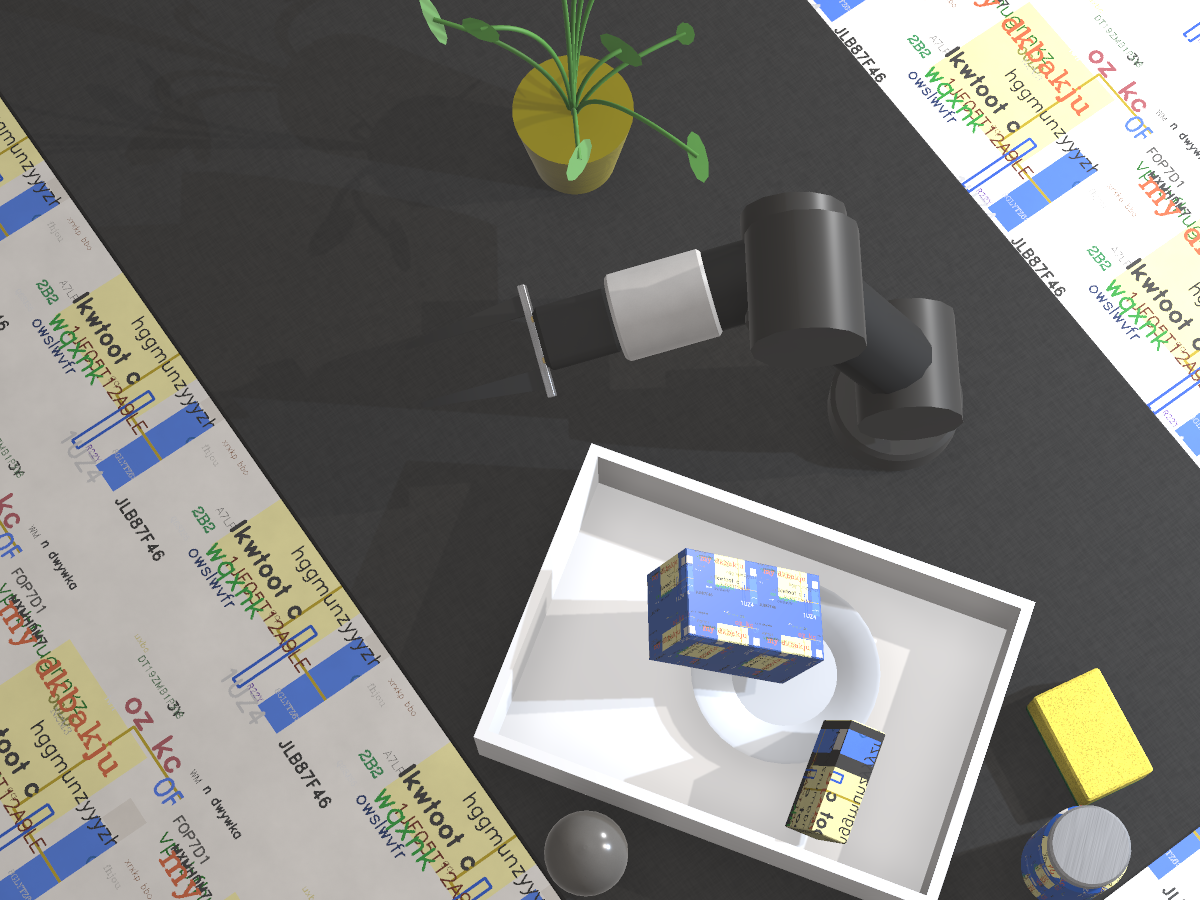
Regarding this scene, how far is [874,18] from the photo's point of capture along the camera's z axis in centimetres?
277.7

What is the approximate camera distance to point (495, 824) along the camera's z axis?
97.26 inches

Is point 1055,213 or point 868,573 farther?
point 1055,213

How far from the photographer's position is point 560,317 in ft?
5.869

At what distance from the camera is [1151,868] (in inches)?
96.44

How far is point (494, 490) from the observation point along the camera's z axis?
6.263 feet

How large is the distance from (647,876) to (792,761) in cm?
14.9

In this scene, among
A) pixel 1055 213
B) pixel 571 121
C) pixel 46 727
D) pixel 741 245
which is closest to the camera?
pixel 741 245

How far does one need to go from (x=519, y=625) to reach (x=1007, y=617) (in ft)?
1.306

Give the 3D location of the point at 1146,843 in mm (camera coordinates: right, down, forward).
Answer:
(440, 317, 1811)

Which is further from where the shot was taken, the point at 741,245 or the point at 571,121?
the point at 571,121

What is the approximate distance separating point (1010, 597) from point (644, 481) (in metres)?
0.311

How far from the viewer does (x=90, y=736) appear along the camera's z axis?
2.505 m

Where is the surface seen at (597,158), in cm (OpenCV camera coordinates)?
(-0.2, -24.7, 190.2)

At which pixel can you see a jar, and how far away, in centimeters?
(1076, 854), 169.0 centimeters

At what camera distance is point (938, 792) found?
182.3 cm

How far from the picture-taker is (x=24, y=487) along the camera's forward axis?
2596mm

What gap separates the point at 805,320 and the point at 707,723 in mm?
397
